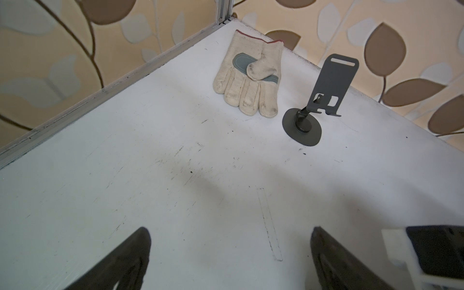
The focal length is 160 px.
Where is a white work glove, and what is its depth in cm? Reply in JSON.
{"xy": [247, 94], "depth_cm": 31.3}
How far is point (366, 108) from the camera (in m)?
0.40
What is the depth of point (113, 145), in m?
0.24
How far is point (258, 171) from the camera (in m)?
0.26
